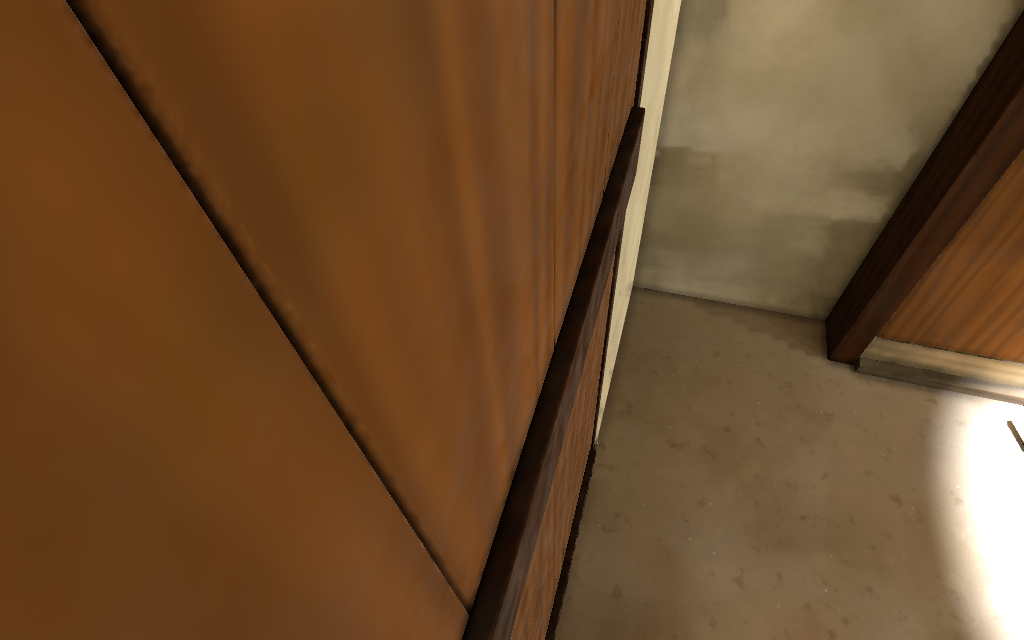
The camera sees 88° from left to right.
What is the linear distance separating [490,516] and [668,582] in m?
1.46

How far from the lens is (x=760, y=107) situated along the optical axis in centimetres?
155.1

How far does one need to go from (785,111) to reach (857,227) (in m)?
0.51

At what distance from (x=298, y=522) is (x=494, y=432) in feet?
0.58

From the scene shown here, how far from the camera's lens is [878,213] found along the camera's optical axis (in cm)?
169.1

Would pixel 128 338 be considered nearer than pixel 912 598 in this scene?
Yes

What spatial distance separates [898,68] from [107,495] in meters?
1.81

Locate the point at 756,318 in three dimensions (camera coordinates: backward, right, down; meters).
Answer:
(-2.127, 0.985, -0.006)

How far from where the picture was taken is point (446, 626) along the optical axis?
274 mm

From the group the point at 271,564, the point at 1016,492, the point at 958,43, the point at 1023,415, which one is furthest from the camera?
the point at 1023,415

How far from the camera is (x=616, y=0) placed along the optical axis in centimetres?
39.9

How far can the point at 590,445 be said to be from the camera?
4.724 feet

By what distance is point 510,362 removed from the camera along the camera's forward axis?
0.30 meters

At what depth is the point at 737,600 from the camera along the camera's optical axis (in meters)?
1.51

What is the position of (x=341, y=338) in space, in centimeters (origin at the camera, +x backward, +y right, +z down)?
(-12.2, -3.9, 0.4)

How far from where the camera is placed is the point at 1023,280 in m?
1.52

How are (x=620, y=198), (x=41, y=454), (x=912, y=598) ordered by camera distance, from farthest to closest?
(x=912, y=598)
(x=620, y=198)
(x=41, y=454)

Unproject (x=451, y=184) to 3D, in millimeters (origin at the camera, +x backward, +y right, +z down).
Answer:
(-166, -19, -43)

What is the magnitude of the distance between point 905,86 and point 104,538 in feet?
6.04

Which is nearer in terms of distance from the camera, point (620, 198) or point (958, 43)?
point (620, 198)

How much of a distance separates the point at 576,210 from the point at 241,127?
1.143ft

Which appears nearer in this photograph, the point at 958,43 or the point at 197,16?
the point at 197,16

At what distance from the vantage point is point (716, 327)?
2.11 meters
